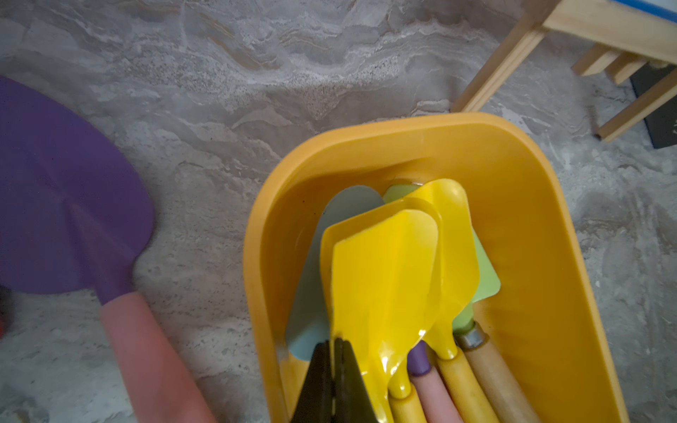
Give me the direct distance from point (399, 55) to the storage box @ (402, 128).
Roughly 12 centimeters.
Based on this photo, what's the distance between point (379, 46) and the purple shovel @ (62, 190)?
Roughly 21 centimeters.
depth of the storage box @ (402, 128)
Roughly 10 centimeters.
